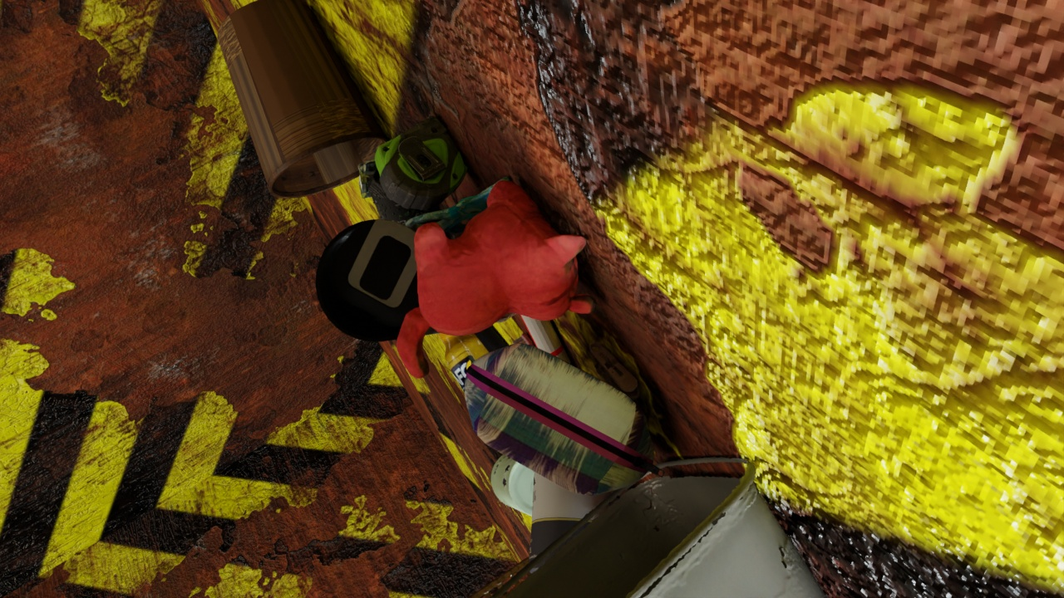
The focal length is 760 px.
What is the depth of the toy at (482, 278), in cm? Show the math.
Opposite edges: (406, 314), (585, 245)
Physical size parallel to the image plane ~ 11.7 cm
Apparent size = sqrt((585 - 406)**2 + (314 - 245)**2) = 192 px
Distance from the camera = focal length * physical size / apparent size = 760 * 11.7 / 192 = 46.3 cm
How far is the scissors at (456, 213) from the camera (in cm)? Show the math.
Opposite edges: (404, 223), (493, 188)
Physical size parallel to the image plane ~ 7.0 cm
Apparent size = sqrt((493 - 404)**2 + (223 - 188)**2) = 96 px
Distance from the camera = focal length * physical size / apparent size = 760 * 7.0 / 96 = 55.4 cm
